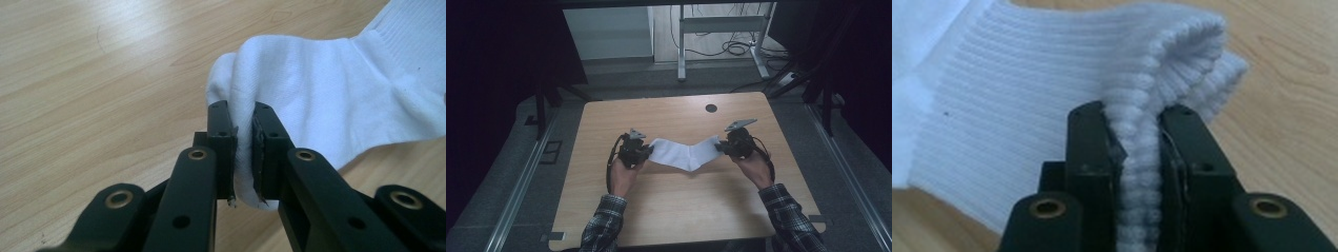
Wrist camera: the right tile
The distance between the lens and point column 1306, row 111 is 20.7cm.
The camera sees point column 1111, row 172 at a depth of 7.7cm.
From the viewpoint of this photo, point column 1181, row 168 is 8.0cm away.
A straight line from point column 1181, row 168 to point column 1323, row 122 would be 15.0cm long.
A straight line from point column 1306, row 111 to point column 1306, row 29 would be 4.8cm long.
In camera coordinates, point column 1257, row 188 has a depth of 19.1cm.
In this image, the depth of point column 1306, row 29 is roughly 22.7cm.
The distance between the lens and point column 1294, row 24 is 22.8cm.
